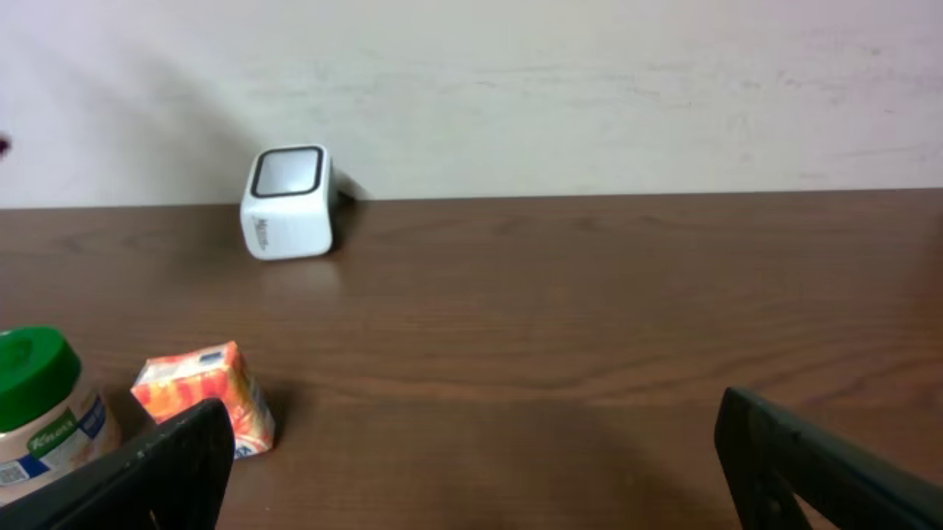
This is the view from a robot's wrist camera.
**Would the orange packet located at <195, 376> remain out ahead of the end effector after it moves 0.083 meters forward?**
Yes

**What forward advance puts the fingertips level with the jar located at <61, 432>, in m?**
Looks like 0.125 meters.

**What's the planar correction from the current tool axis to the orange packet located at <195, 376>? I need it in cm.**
Shift 14.7 centimeters to the left and 9.0 centimeters down.

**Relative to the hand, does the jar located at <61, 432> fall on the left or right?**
left

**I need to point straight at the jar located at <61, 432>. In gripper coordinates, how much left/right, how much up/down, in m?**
Aligning the claw with the jar located at <61, 432> in the gripper's own frame takes 0.225 meters to the left and 0.122 meters down.

